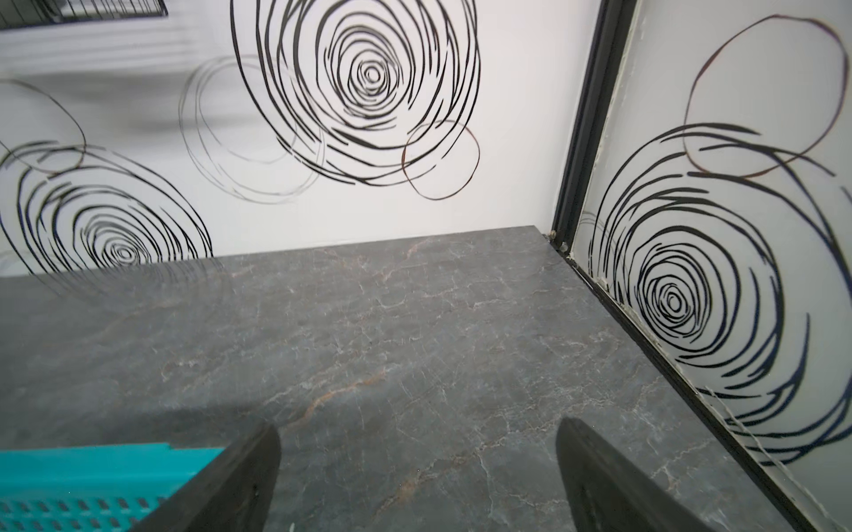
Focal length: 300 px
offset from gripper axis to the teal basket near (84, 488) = left by 172 millimetres, then down by 77 millimetres
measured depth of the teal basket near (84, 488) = 153 millimetres
